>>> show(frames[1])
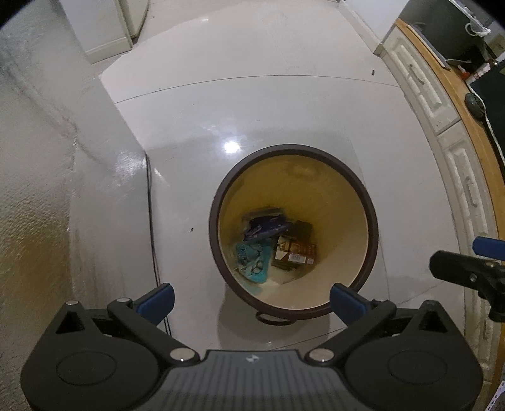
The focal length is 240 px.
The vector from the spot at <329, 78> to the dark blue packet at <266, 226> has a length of 60.4 cm.
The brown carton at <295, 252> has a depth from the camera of 50.2 cm.
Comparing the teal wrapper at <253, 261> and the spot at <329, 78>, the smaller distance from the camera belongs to the teal wrapper at <253, 261>.
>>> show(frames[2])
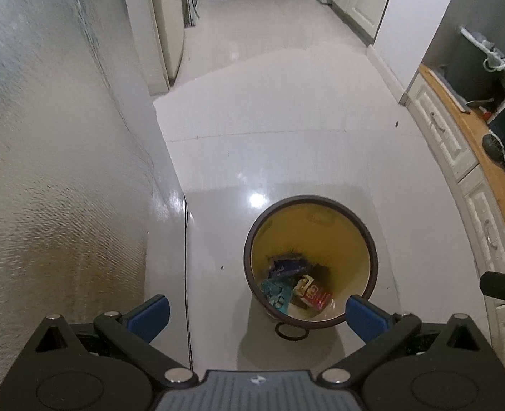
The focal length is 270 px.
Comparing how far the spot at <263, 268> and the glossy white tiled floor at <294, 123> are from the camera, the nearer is the spot at <263, 268>.
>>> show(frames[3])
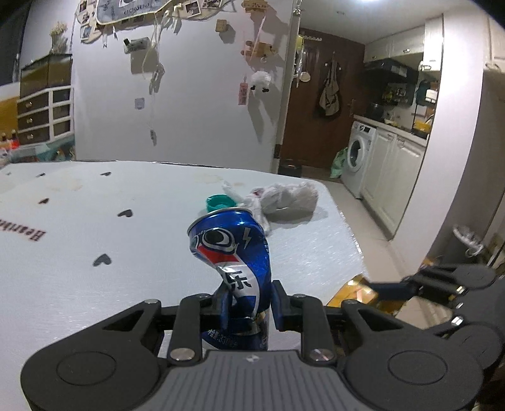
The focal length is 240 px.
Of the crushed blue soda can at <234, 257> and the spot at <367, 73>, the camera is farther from the spot at <367, 73>.
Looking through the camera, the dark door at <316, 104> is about 264.1 cm away.
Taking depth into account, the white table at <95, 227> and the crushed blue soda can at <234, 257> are 28.2 cm apart.
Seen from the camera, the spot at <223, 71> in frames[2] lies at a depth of 111.0 cm.
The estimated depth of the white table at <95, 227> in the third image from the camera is 30.4 cm.
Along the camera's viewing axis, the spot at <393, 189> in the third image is 169.7 cm out.
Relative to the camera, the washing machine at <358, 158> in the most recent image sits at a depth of 234.3 cm.
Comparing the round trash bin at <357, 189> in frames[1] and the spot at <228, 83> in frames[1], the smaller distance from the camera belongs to the round trash bin at <357, 189> in frames[1].
